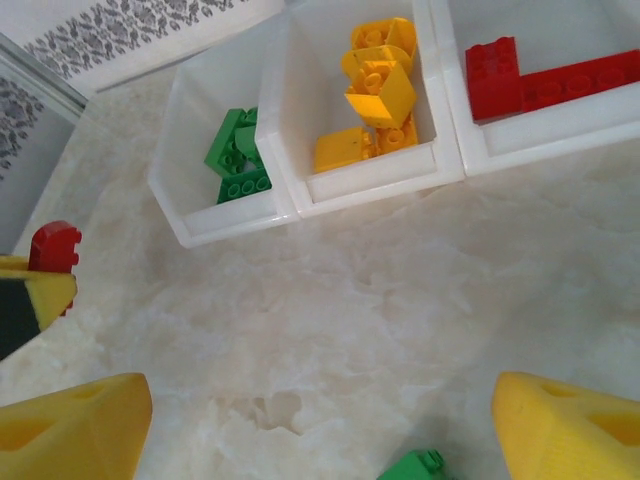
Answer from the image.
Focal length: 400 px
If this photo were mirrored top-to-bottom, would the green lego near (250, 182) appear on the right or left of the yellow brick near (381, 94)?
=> Left
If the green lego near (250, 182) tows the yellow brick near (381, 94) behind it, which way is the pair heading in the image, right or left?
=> Left
